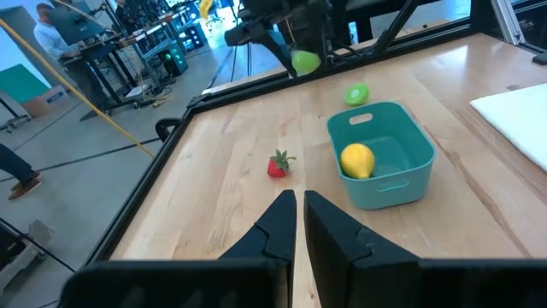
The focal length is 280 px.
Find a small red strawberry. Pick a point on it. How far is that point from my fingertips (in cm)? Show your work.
Where the fingertips would meet: pixel (301, 205), depth ≈ 11.0 cm
Small red strawberry: pixel (278, 166), depth ≈ 41.4 cm
Ahead = object depth - fingertip depth = 41.4 - 11.0 = 30.4 cm
Right of the fingertips ≈ -0.6 cm
Down from the fingertips ≈ -0.5 cm
Distance = √(ahead² + right² + down²) = √(30.4² + (-0.6)² + (-0.5)²) = 30.4 cm
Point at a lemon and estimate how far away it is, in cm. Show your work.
Position in the image: (357, 156)
Edge pixels: (340, 161), (373, 161)
Size in pixels = 373 - 340 = 33 px
Physical size ≈ 4.1 cm
Distance from the camera = focal length × physical size / size in pixels = 280 × 4.1 / 33 = 34.8 cm
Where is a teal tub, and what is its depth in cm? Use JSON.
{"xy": [377, 125], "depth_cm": 41.0}
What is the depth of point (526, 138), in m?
0.324
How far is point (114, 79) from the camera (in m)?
3.914
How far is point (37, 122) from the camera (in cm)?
474.3
